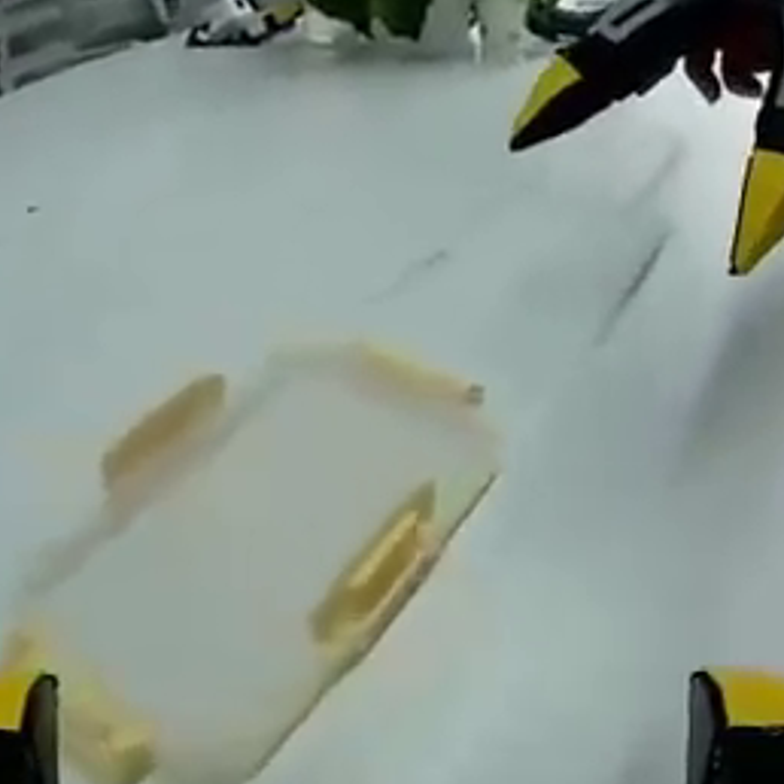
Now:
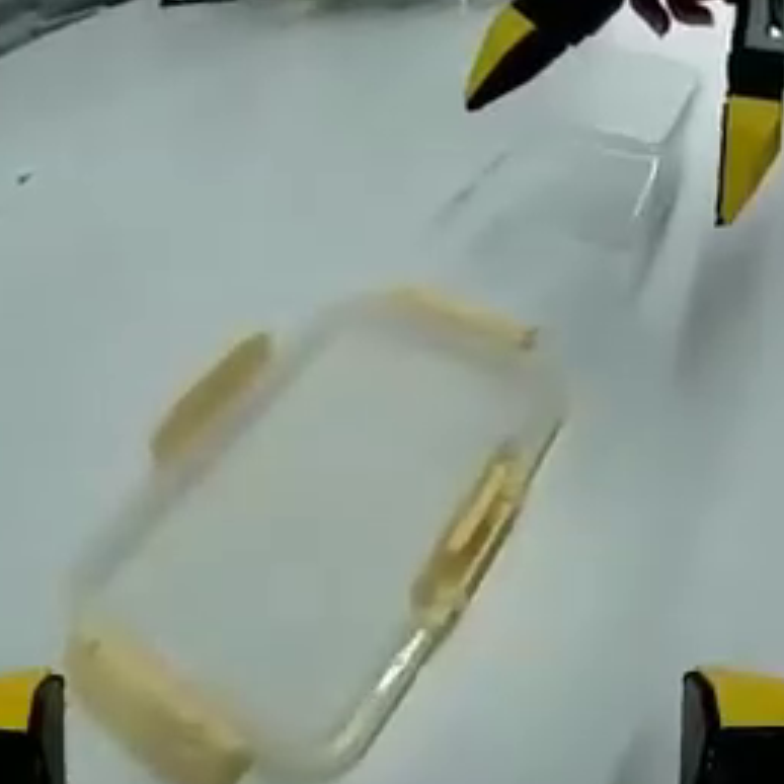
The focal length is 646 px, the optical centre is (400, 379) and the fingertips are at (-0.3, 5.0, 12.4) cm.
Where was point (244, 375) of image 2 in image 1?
[193, 413]
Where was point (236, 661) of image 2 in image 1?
[156, 672]
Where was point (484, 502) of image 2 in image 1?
[388, 546]
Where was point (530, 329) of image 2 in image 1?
[477, 385]
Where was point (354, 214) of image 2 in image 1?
[330, 266]
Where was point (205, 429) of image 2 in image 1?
[153, 461]
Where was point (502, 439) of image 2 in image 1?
[418, 488]
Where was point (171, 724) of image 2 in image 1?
[92, 724]
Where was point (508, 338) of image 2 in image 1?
[455, 393]
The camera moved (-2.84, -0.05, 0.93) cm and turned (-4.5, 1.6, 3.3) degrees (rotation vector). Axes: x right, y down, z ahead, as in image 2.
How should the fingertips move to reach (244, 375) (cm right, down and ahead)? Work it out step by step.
Match in image 1: (193, 413)
Lens distortion: small
Without the rotation = (193, 413) rotated by (4.5, -1.6, -3.3) degrees = (174, 375)
Disparity in x = 174 - 244 = -70 px
Pixels from centre = 174 - 400 = -226 px
Depth = (focal length * move right - pixels from centre * move ahead) / disparity = (646 * (-2.84) - (-226) * 0.93) / (-70) = (-1834.64 - (-210.18)) / (-70) = -1624.46 / (-70) = 23.2 cm
Right of the camera = (x - centre x) * depth / focal length = (244 - 400) * 23.2 / 646 = -5.6 cm
Down from the camera = (y - centre y) * depth / focal length = (375 - 379) * 23.2 / 646 = -0.1 cm
From the fingertips = (right, down, depth) - fingertips = (-5.6, -0.1, 23.2) - (-0.3, 5.0, 12.4) = (-5.3, -5.1, 10.8) cm
Would the fingertips close on that exact spot? no
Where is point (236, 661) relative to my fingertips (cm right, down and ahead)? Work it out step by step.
Match in image 1: (156, 672)
Lens distortion: too large to triangulate
Estimated depth ≈ 17.0 cm
Right of the camera ≈ -4.8 cm
Down from the camera ≈ 8.1 cm
From the fingertips = (right, down, depth) - fingertips = (-4.8, 8.1, 17.0) - (-0.3, 5.0, 12.4) = (-4.5, 3.1, 4.6) cm
Would the fingertips close on that exact spot? no
